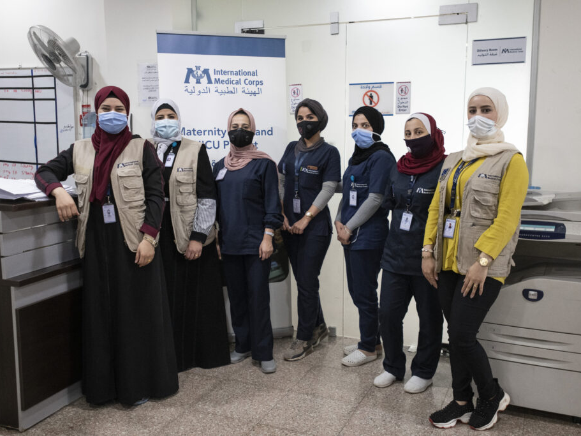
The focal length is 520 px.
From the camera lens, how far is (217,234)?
2.96m

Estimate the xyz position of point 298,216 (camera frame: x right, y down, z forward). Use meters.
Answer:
(0.05, -0.01, 3.07)

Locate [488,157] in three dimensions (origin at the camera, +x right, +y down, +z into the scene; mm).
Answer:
(838, -256, 2206)

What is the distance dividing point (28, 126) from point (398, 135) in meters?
2.91

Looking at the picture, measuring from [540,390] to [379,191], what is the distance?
1.22 meters

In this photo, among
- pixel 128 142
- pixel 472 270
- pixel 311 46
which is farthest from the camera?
pixel 311 46

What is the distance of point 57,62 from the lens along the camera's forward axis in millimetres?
3661

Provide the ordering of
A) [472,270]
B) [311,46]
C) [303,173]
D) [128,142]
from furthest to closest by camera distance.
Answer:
1. [311,46]
2. [303,173]
3. [128,142]
4. [472,270]

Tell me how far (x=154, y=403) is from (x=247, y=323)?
2.37 ft

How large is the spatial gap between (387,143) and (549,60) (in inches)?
41.2

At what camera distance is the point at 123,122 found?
97.7 inches

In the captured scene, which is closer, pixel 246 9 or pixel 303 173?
pixel 303 173

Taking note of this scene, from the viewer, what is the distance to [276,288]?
11.5 feet

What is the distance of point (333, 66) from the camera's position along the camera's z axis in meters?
3.54

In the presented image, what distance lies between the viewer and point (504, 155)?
2167 millimetres

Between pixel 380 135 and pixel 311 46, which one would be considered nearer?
pixel 380 135

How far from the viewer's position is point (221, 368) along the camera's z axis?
3.07 meters

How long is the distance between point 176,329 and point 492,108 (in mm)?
1997

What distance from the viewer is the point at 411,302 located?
3530mm

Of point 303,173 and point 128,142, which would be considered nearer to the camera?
point 128,142

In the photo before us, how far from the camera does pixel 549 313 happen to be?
2.39 meters

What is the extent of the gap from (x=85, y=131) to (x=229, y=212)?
1649mm

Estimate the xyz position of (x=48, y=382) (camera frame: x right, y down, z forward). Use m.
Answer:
(-1.15, 0.78, 2.47)
